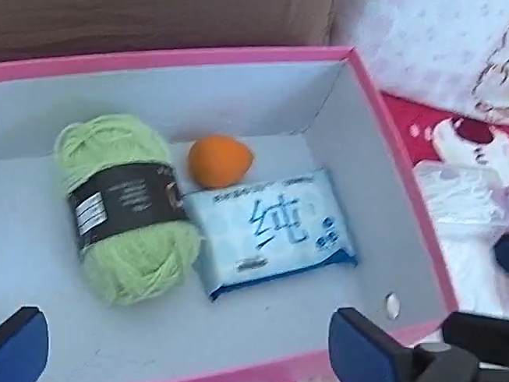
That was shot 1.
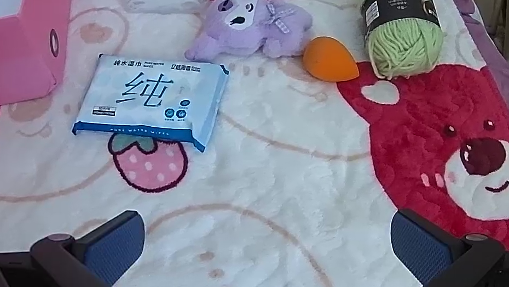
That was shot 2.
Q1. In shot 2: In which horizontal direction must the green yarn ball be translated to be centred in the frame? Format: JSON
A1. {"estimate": "left"}

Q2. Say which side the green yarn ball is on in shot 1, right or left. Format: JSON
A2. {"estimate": "left"}

